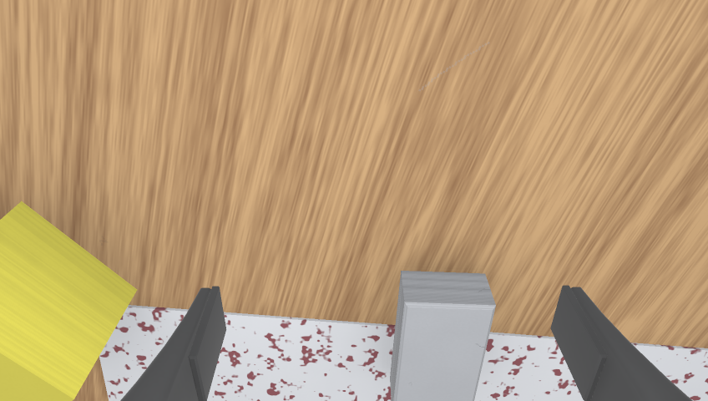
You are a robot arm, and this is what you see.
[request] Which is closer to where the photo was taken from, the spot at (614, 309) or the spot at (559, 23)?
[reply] spot at (559, 23)
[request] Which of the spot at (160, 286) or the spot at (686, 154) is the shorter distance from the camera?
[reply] spot at (686, 154)
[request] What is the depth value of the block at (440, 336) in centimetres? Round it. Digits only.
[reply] 18
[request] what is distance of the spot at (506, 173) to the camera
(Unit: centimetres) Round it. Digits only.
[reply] 17
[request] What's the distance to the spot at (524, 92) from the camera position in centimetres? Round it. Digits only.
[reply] 16
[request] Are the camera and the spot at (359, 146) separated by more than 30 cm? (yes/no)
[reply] no
